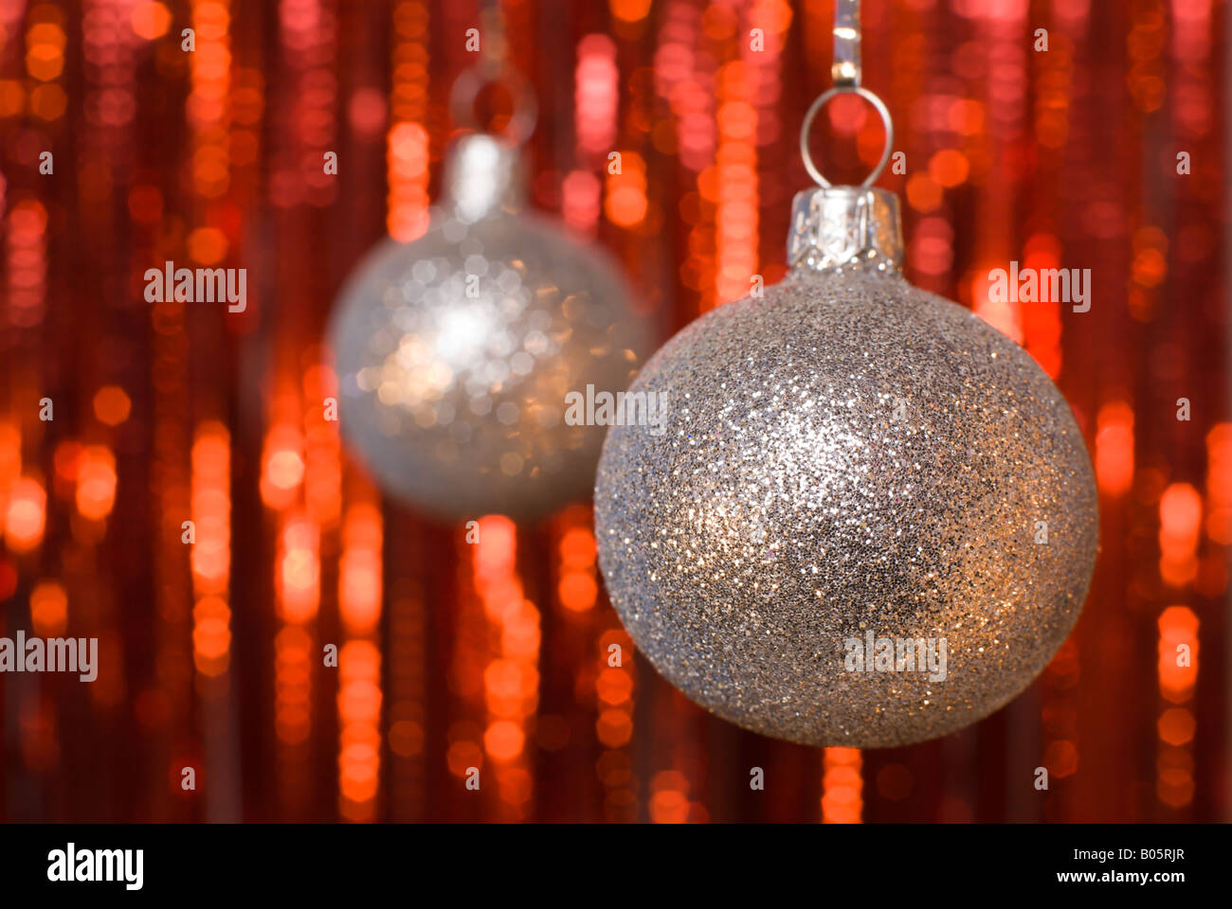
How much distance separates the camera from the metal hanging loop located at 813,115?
Its depth is about 24.9 centimetres.

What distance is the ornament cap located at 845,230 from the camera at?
Depth: 24.3 centimetres.

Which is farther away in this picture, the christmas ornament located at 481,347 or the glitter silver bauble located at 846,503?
The christmas ornament, by depth.

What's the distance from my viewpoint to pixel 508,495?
Approximately 28.5 centimetres.

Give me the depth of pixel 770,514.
Estimated at 20.6 centimetres.

